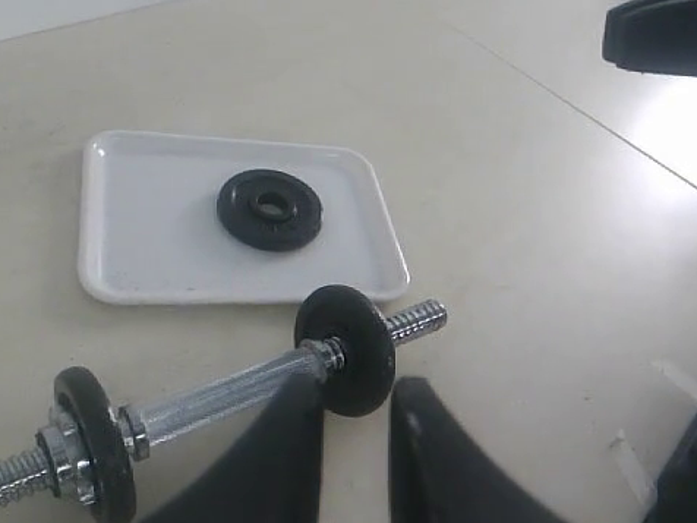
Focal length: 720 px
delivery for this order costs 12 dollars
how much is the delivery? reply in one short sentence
the delivery costs 12 dollars.
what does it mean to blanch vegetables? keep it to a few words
boil briefly, then chill quickly
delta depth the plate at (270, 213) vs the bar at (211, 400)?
roughly 17.9cm
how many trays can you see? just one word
one
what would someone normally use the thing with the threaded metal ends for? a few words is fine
lifting for strength training
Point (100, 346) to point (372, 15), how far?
roughly 58.5cm
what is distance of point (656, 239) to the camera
roughly 72.9cm
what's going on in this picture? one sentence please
a metal dumbbell bar with black weights lies on a pale surface next to a white tray that has another black weight on it.
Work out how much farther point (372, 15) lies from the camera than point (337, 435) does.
roughly 41.2cm
